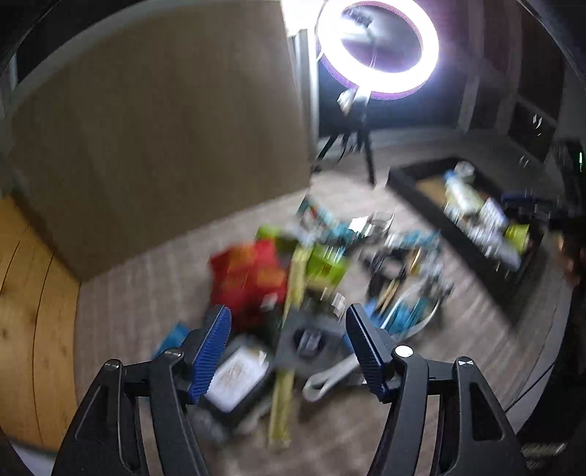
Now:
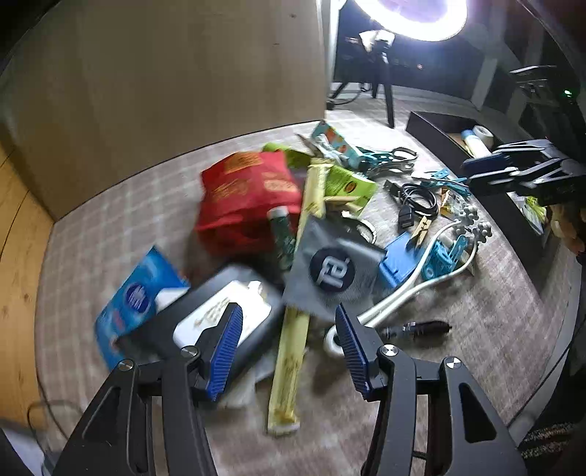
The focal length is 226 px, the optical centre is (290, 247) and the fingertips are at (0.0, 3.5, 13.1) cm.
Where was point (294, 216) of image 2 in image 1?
[281, 302]
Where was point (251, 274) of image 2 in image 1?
[254, 339]
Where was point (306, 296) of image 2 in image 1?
[291, 358]
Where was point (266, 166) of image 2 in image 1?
[258, 261]
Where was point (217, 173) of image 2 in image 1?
[221, 262]
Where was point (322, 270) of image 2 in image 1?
[302, 338]
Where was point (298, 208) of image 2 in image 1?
[284, 296]
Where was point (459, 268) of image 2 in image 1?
[421, 323]
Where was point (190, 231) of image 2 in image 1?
[205, 308]
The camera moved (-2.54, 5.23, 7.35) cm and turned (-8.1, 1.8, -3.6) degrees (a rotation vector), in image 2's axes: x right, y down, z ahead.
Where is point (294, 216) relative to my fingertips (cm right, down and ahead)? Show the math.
In image 1: (281, 302)
Lens distortion: small
Without the rotation = (281, 302) rotated by (8.1, -1.8, 3.6) degrees = (272, 268)
Parallax in y = 268 - 216 = 52 px
Pixels from centre = 268 - 247 = 21 px
Depth = (focal length * move down - pixels from centre * move ahead) / parallax = (226 * 5.23 - 21 * 7.35) / 52 = (1181.98 - 154.35) / 52 = 1027.63 / 52 = 19.8 cm
Right of the camera = (x - centre x) * depth / focal length = (294 - 290) * 19.8 / 226 = 0.4 cm
Down from the camera = (y - centre y) * depth / focal length = (216 - 247) * 19.8 / 226 = -2.7 cm
From the fingertips = (right, down, depth) - fingertips = (0.4, -2.7, 19.8) - (0.0, 3.5, 13.1) = (0.4, -6.2, 6.7) cm
Between the fingers? no
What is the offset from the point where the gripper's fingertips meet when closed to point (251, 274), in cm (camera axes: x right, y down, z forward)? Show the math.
In image 1: (254, 339)
Lens distortion: too large to triangulate
Depth by eye: about 18.4 cm
Right of the camera = (x - centre x) * depth / focal length = (251 - 290) * 18.4 / 226 = -3.2 cm
Down from the camera = (y - centre y) * depth / focal length = (274 - 247) * 18.4 / 226 = 2.2 cm
From the fingertips = (right, down, depth) - fingertips = (-3.2, 2.2, 18.4) - (0.0, 3.5, 13.1) = (-3.2, -1.3, 5.3) cm
Between the fingers? no
